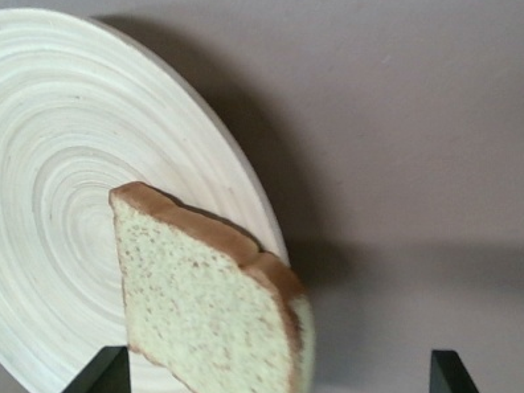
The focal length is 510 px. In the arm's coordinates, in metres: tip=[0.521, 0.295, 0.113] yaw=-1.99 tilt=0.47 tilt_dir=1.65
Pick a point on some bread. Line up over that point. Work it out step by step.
Bread: at (218, 314)
Where the gripper would land: (390, 216)
Gap right in the picture ≈ -0.076 m
Gap up in the picture ≈ -0.048 m
Picture right, in the arm's axes = (cos(yaw), sin(yaw)) = (cos(-1.99), sin(-1.99)) = (-0.407, -0.913)
Picture up, in the arm's axes = (-sin(yaw), cos(yaw)) = (0.913, -0.407)
Move = gap right × picture right + gap up × picture up = -0.076 × (-0.407, -0.913) + (-0.048) × (0.913, -0.407) = (-0.013, 0.089) m
New position = tip + move = (0.521, 0.295) + (-0.013, 0.089) = (0.508, 0.384) m
Length of the move = √((-0.013)² + 0.089²) = 0.090 m
Lined up before the move (within 0.02 m)? 0.090 ≥ 0.02, so no
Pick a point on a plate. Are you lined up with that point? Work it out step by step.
Plate: at (40, 109)
Where the gripper would land: (390, 216)
Gap right in the picture ≈ -0.213 m
Gap up in the picture ≈ 0.046 m
Picture right, in the arm's axes = (cos(yaw), sin(yaw)) = (cos(-1.99), sin(-1.99)) = (-0.407, -0.913)
Picture up, in the arm's axes = (-sin(yaw), cos(yaw)) = (0.913, -0.407)
Move = gap right × picture right + gap up × picture up = -0.213 × (-0.407, -0.913) + 0.046 × (0.913, -0.407) = (0.129, 0.176) m
New position = tip + move = (0.521, 0.295) + (0.129, 0.176) = (0.650, 0.471) m
Length of the move = √(0.129² + 0.176²) = 0.218 m
Lined up (within 0.02 m)? 0.218 ≥ 0.02, so no
